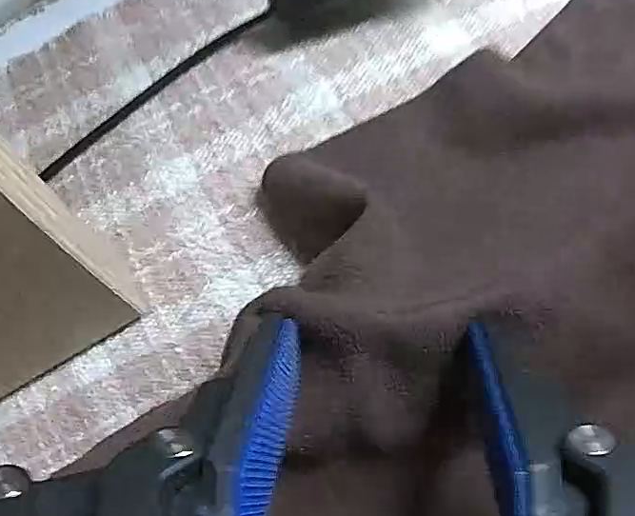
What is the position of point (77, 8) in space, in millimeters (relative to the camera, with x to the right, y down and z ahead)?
(-112, -108, 233)

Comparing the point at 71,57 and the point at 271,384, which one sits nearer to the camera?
the point at 271,384

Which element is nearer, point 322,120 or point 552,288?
point 552,288

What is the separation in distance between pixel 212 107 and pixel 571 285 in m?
0.146

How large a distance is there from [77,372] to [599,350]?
167 millimetres

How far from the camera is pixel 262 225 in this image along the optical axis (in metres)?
0.200

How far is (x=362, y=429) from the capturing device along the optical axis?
13.5cm

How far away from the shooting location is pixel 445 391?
0.132 metres

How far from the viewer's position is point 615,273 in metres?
0.141

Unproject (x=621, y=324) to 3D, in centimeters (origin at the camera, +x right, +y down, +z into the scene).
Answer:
(7.8, 1.9, 13.8)

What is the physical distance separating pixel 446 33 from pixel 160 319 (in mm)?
151

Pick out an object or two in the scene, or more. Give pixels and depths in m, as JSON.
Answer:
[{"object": "brown garment", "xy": [584, 188], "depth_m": 0.151}, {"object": "checked cover", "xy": [203, 179], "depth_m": 0.210}]

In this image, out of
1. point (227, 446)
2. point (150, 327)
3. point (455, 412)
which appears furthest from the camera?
point (150, 327)

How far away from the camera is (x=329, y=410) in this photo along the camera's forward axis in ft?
0.444

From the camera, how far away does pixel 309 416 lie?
13.6 centimetres

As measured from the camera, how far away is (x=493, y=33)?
210 mm

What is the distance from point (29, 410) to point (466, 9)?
0.754 ft

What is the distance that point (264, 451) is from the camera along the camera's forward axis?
0.096 m
